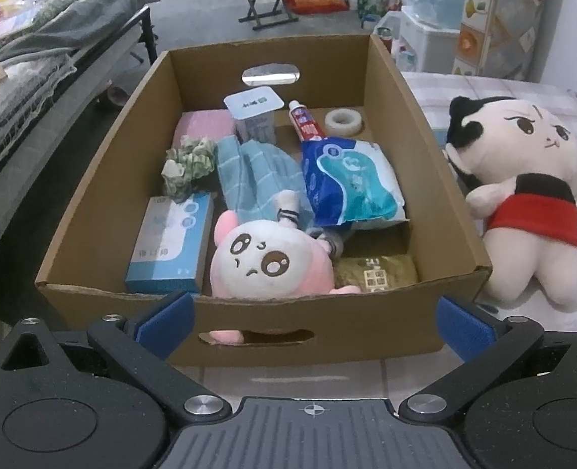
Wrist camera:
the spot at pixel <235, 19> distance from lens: 79 in
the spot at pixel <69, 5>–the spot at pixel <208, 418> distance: 40 in
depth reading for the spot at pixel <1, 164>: 22 in
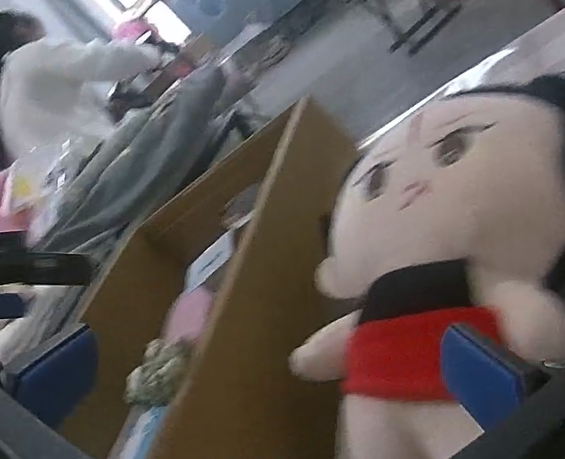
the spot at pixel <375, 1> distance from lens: 81 in
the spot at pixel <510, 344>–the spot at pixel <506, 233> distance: 2 in
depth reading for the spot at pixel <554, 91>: 11 in
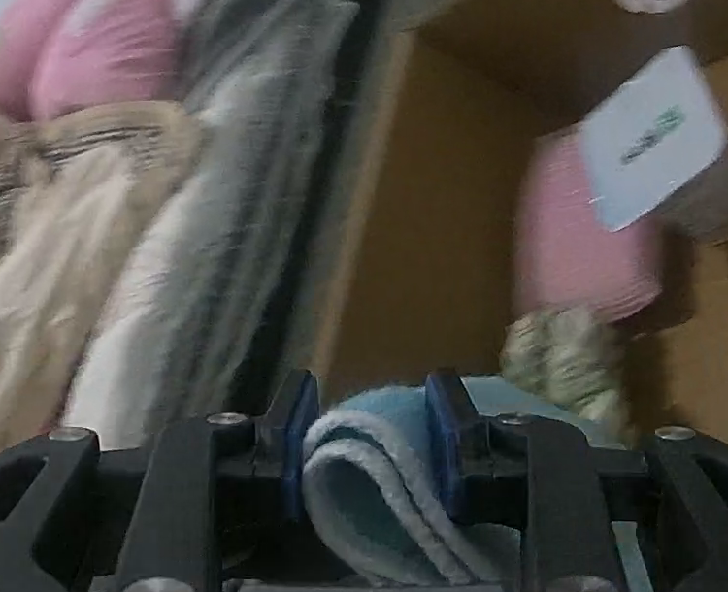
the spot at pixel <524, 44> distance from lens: 14 in
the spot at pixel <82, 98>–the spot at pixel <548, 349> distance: 30 in
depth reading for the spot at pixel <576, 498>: 3 in
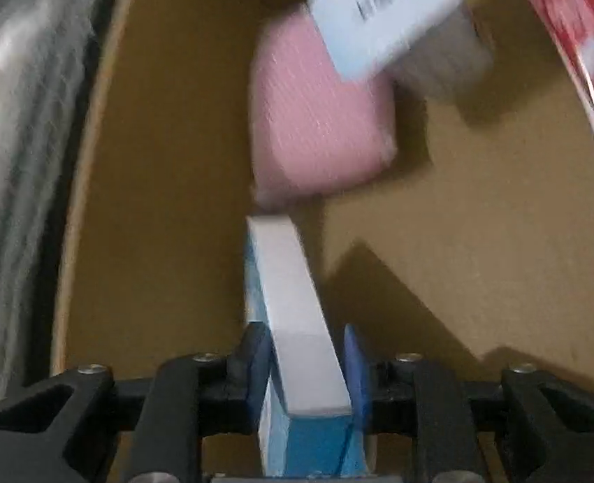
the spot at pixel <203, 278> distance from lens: 10 in
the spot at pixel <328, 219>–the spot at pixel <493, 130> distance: 4 in
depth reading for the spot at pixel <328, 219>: 10 in
